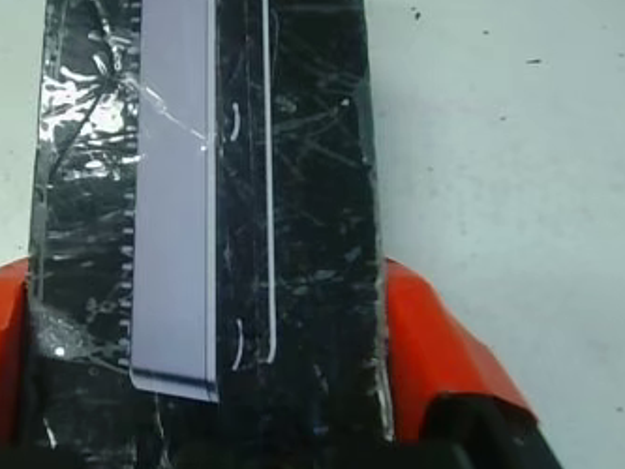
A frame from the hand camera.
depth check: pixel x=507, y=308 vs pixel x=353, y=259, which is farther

pixel x=507, y=308

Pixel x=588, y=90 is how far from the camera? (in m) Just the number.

0.17

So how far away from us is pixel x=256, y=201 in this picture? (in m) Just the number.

0.11

